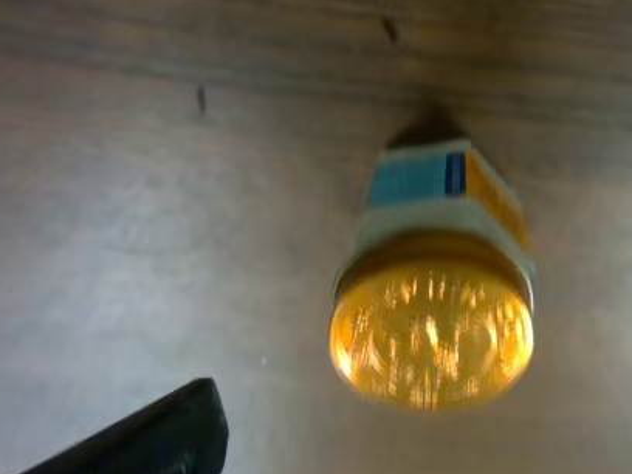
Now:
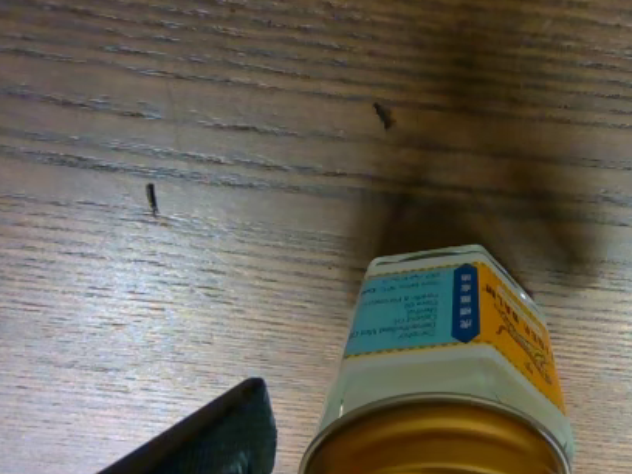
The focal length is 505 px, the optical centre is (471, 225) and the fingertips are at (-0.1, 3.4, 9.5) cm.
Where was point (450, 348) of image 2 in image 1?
[442, 200]
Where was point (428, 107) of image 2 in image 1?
[426, 23]
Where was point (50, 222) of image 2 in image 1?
[116, 122]
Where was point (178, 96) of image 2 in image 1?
[221, 13]
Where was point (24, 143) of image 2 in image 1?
[95, 53]
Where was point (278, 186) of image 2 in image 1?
[304, 91]
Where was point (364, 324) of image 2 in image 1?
[378, 190]
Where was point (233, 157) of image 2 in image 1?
[267, 66]
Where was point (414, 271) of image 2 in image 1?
[415, 156]
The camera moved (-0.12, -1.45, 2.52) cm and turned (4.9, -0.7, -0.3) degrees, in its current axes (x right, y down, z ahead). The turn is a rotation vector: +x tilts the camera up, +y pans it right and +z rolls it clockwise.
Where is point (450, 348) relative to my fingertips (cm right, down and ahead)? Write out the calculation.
Match in image 1: (442, 200)
Lens distortion: small
Without the rotation = (442, 200) rotated by (-4.9, 0.7, 0.3) degrees = (448, 243)
Shift in y = 243 - 348 = -105 px
Pixels from centre = 243 - 225 = 18 px
Depth = (focal length * move down - pixels from centre * move ahead) / shift = (505 * (-1.45) - 18 * 2.52) / (-105) = (-732.25 - 45.36) / (-105) = -777.61 / (-105) = 7.4 cm
Right of the camera = (x - centre x) * depth / focal length = (450 - 471) * 7.4 / 505 = -0.3 cm
Down from the camera = (y - centre y) * depth / focal length = (348 - 225) * 7.4 / 505 = 1.8 cm
From the fingertips = (right, down, depth) - fingertips = (-0.3, 1.8, 7.4) - (-0.1, 3.4, 9.5) = (-0.2, -1.6, -2.1) cm
Between the fingers? no
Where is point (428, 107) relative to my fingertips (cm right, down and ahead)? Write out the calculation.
Match in image 1: (426, 23)
Lens distortion: small
Without the rotation = (426, 23) rotated by (-4.9, 0.7, 0.3) degrees = (434, 72)
Shift in y = 72 - 107 = -35 px
Pixels from centre = 72 - 225 = -153 px
Depth = (focal length * move down - pixels from centre * move ahead) / shift = (505 * (-1.45) - (-153) * 2.52) / (-35) = (-732.25 - (-385.56)) / (-35) = -346.69 / (-35) = 9.9 cm
Right of the camera = (x - centre x) * depth / focal length = (428 - 471) * 9.9 / 505 = -0.8 cm
Down from the camera = (y - centre y) * depth / focal length = (107 - 225) * 9.9 / 505 = -2.3 cm
From the fingertips = (right, down, depth) - fingertips = (-0.8, -2.3, 9.9) - (-0.1, 3.4, 9.5) = (-0.7, -5.7, 0.4) cm
Between the fingers? no
